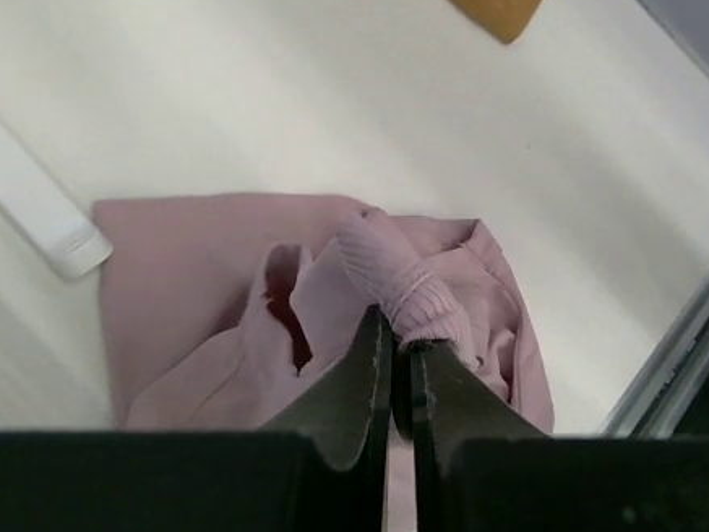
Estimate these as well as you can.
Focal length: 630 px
From the lens, the point at (510, 234) is about 47.6 cm away.
Checking the point at (263, 346) against the point at (167, 65), the farther from the camera turns out to be the point at (167, 65).
From the camera, the point at (609, 20) is more distant than the point at (138, 120) by 16.2 cm.
Seen from the camera, the point at (180, 231) lies at a depth of 40.9 cm.
Relative to the camera, the point at (408, 59) sits at a depth of 50.2 cm.
